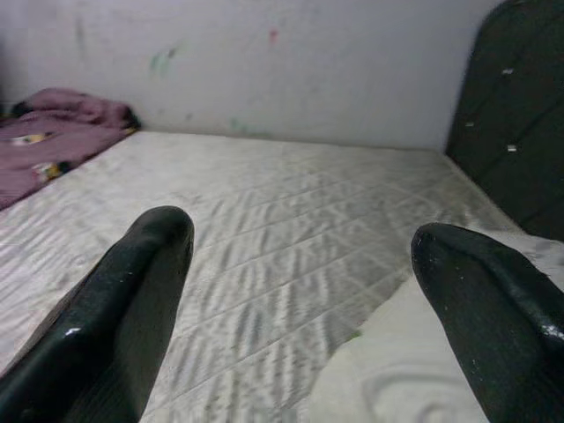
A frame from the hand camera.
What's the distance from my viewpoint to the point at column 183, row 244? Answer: 9.5 centimetres
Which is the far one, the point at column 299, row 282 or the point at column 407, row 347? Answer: the point at column 299, row 282
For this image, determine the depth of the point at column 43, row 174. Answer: 98.1 centimetres
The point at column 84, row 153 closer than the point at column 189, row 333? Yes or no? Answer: no
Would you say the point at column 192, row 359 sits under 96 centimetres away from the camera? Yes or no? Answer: yes
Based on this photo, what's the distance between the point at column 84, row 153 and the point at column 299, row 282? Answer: 85.9 centimetres
